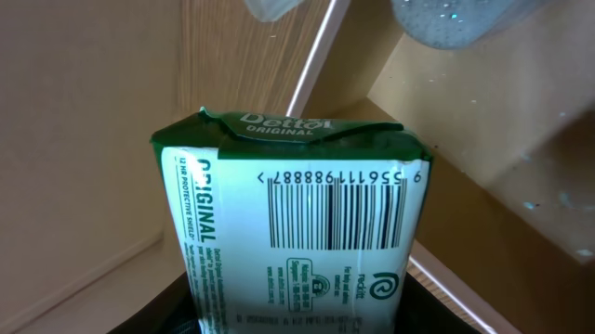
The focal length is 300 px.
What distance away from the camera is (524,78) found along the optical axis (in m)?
0.173

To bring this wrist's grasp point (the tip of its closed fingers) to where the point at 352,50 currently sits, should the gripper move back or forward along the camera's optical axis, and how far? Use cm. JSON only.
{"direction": "forward", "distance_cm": 7.2}

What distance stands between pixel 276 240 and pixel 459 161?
0.644ft

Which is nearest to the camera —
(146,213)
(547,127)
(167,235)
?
(547,127)

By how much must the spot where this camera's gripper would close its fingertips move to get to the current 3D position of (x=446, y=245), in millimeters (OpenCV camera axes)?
(85, 10, 73)

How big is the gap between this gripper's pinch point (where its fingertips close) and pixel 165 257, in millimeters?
813

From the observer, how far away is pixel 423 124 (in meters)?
0.222

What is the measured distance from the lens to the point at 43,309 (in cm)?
58.7

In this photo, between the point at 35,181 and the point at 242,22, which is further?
the point at 35,181

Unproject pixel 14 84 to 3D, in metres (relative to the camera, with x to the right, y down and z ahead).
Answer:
(-0.269, -0.077, 0.286)

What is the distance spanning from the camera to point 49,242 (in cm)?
46.4

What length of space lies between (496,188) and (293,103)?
6.06 inches

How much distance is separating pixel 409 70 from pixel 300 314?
0.195 metres

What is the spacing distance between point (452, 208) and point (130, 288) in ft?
2.601

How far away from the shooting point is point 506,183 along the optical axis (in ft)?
0.659

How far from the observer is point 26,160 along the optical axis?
1.133 ft

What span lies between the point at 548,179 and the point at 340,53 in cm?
15.1

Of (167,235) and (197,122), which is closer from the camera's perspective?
(197,122)

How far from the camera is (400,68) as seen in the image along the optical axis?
217mm

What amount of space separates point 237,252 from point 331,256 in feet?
0.065

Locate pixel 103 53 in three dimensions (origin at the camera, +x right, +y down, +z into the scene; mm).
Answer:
(-210, -123, 328)

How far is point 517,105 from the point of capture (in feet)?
0.592

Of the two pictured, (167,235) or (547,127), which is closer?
(547,127)

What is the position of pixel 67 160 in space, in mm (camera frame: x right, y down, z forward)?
(-293, -7, 385)

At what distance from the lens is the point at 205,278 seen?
2.65 inches

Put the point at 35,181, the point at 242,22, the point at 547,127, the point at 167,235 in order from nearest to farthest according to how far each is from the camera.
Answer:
the point at 547,127, the point at 242,22, the point at 35,181, the point at 167,235

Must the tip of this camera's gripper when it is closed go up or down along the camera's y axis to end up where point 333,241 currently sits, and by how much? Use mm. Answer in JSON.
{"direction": "up", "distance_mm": 19}
